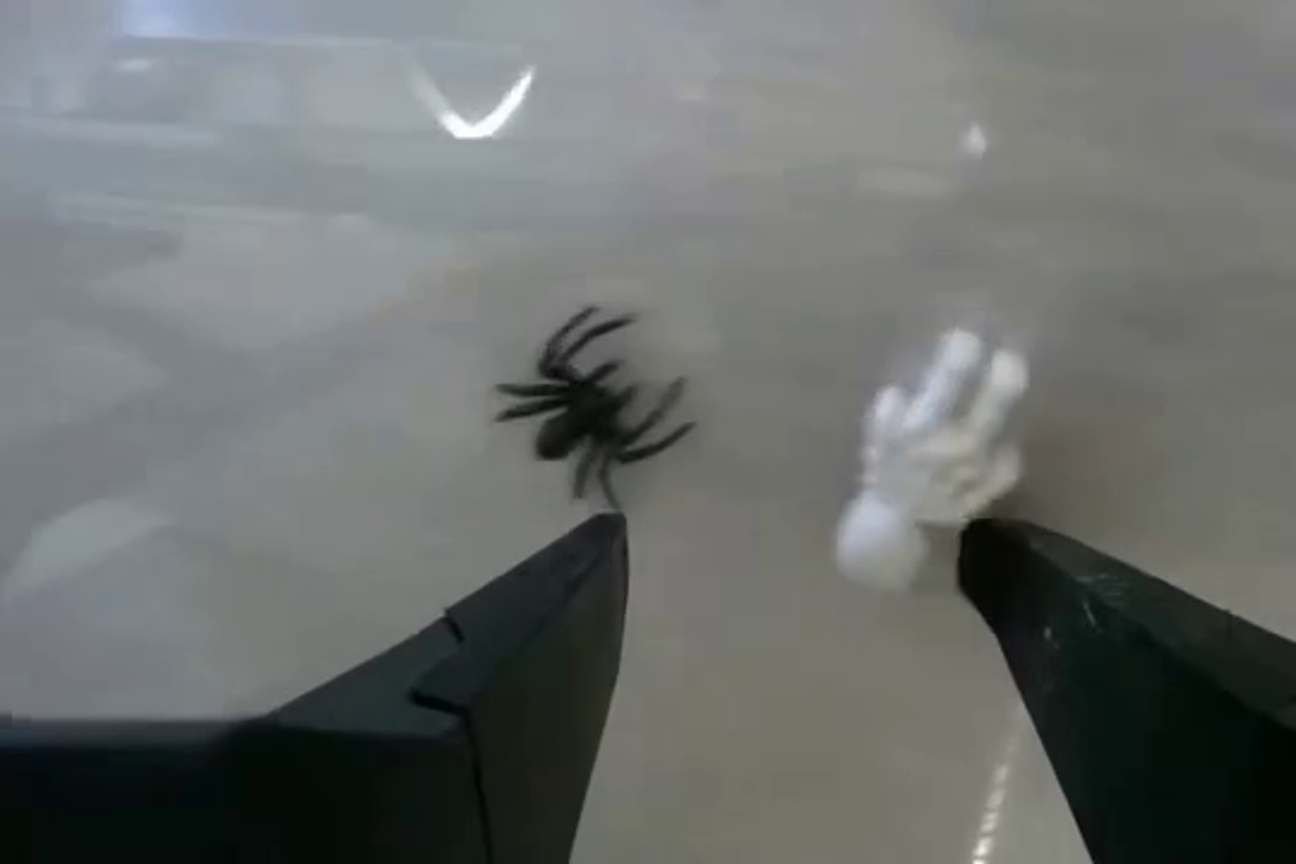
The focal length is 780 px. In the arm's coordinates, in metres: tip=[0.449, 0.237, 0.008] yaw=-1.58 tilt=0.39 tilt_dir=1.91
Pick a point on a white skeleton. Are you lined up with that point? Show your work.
White skeleton: at (939, 459)
Where the gripper would land: (837, 557)
Error right in the picture ~ 0.012 m
Error up in the picture ~ 0.019 m
Picture right, in the arm's axes = (cos(yaw), sin(yaw)) = (cos(-1.58), sin(-1.58)) = (-0.009, -1.000)
Picture up, in the arm's axes = (-sin(yaw), cos(yaw)) = (1.000, -0.009)
Move = error right * picture right + error up * picture up = 0.012 * (-0.009, -1.000) + 0.019 * (1.000, -0.009) = (0.019, -0.012) m
Goal = tip + move = (0.449, 0.237) + (0.019, -0.012) = (0.468, 0.225) m
Distance to move = sqrt(0.019**2 + (-0.012)**2) = 0.022 m
Lined up (within 0.02 m)? 0.022 >= 0.02, so no
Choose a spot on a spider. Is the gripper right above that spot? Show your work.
Spider: at (586, 428)
Where the gripper would land: (837, 557)
Error right in the picture ~ -0.042 m
Error up in the picture ~ 0.012 m
Picture right, in the arm's axes = (cos(yaw), sin(yaw)) = (cos(-1.58), sin(-1.58)) = (-0.009, -1.000)
Picture up, in the arm's axes = (-sin(yaw), cos(yaw)) = (1.000, -0.009)
Move = error right * picture right + error up * picture up = -0.042 * (-0.009, -1.000) + 0.012 * (1.000, -0.009) = (0.012, 0.042) m
Goal = tip + move = (0.449, 0.237) + (0.012, 0.042) = (0.461, 0.279) m
Distance to move = sqrt(0.012**2 + 0.042**2) = 0.044 m
Lined up (within 0.02 m)? 0.044 >= 0.02, so no
